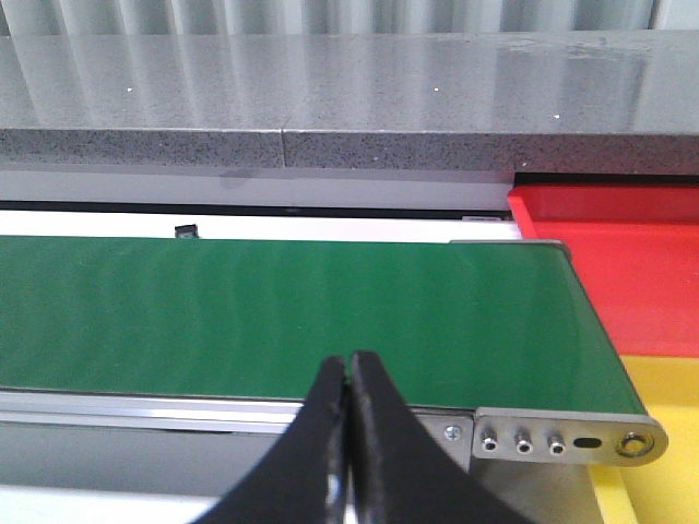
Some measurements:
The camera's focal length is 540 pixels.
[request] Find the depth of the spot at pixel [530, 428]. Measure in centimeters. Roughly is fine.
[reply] Somewhere near 23 centimeters.
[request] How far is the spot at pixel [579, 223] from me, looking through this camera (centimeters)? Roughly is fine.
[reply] 52 centimeters.
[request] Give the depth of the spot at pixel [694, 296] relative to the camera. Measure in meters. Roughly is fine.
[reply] 0.42 meters.
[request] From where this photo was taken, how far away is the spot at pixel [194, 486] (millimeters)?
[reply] The camera is 281 millimeters from the spot at pixel [194, 486].
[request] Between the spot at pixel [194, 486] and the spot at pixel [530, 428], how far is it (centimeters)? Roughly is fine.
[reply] About 17 centimeters, straight-line.
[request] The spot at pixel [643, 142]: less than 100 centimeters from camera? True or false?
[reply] true
